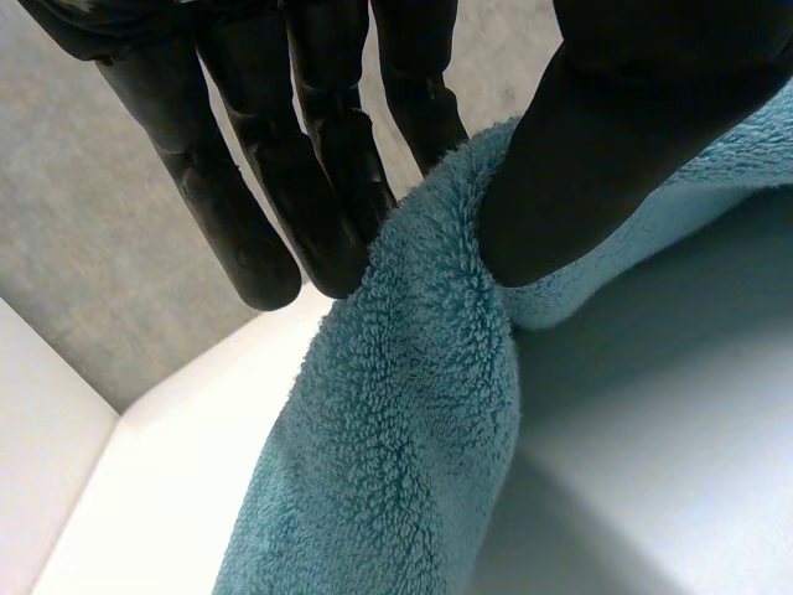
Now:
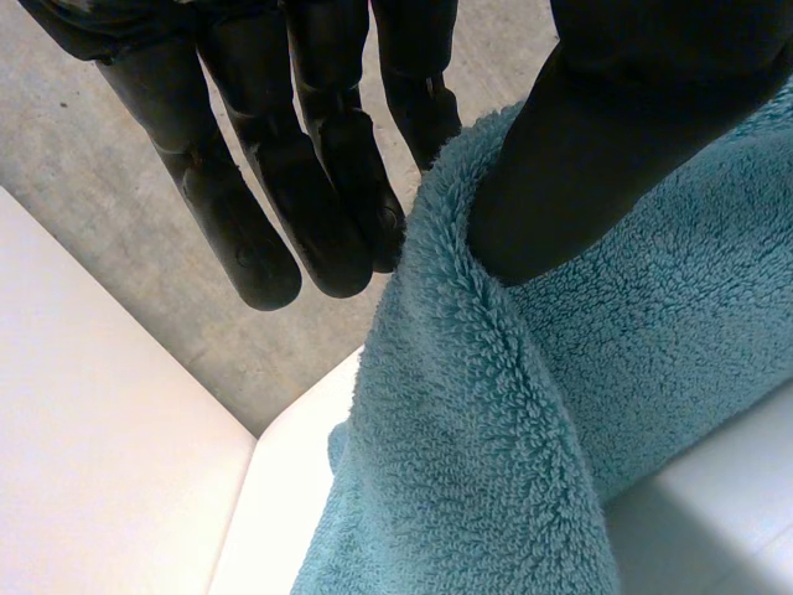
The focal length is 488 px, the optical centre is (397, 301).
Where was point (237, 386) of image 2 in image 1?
[103, 364]
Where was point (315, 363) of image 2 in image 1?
[184, 348]
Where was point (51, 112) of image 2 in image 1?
out of view
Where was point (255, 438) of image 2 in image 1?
[118, 414]
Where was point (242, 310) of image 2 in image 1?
[116, 292]
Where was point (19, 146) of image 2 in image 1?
out of view
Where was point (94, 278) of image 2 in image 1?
out of view
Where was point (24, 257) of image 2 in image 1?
out of view
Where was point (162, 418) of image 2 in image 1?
[20, 392]
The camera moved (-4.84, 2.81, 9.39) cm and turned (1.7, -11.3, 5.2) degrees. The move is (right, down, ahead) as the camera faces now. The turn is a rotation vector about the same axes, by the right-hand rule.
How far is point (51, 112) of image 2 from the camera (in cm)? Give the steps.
In image 1: out of view, so can't triangulate
Depth by eye: about 58.2 cm
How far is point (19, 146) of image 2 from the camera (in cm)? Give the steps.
In image 1: out of view, so can't triangulate
Depth by eye: about 58.4 cm
